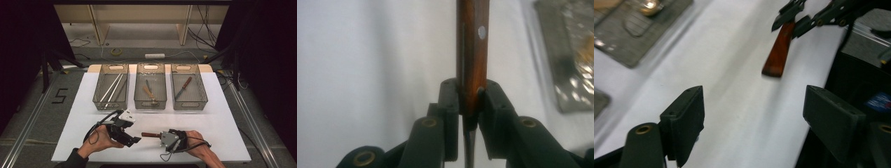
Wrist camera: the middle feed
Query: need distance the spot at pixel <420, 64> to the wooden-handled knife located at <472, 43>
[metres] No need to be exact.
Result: Around 0.07 metres.
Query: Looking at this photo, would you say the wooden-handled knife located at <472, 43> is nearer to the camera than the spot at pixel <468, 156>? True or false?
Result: true
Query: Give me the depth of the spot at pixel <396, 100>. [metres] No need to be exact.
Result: It's about 0.13 metres away.
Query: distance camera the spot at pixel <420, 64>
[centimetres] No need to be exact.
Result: It's roughly 15 centimetres from the lens.
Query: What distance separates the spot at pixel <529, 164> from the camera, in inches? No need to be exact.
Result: I'd estimate 2 inches.
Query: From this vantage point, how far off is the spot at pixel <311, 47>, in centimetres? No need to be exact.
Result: Roughly 12 centimetres from the viewpoint.
